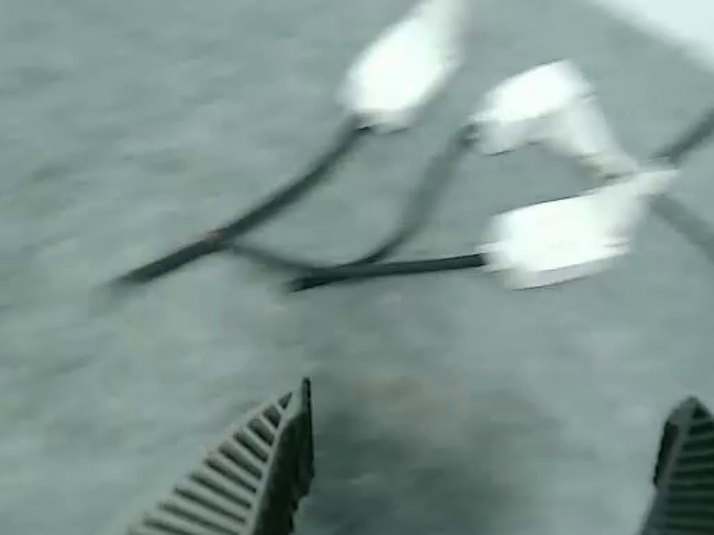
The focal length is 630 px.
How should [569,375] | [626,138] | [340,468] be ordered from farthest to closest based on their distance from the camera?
1. [626,138]
2. [569,375]
3. [340,468]

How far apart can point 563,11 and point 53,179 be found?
233 millimetres

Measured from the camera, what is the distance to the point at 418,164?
217mm

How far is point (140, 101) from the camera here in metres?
0.19

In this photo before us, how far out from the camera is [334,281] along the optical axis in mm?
182

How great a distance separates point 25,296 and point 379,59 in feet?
0.44

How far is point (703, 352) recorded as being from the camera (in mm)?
231

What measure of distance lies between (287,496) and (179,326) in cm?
7.3

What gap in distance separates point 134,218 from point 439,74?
0.412 ft

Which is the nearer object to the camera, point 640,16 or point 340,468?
point 340,468

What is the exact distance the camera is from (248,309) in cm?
16.9

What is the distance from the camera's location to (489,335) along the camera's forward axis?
0.20 m

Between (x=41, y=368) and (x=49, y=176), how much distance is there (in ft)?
0.17

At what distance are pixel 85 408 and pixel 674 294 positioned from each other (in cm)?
20.3

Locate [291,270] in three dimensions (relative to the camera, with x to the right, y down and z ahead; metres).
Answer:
(-0.019, 0.001, 0.179)

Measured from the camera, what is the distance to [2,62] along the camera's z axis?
0.17m

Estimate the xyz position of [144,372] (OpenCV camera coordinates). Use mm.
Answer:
(-51, 25, 153)

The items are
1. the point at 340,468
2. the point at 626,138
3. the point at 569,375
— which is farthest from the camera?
the point at 626,138

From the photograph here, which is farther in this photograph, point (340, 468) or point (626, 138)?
point (626, 138)

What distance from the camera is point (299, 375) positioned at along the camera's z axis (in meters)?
0.17

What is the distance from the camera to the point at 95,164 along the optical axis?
0.17 metres

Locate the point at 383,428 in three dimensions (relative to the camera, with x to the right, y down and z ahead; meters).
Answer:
(0.007, 0.043, 0.169)
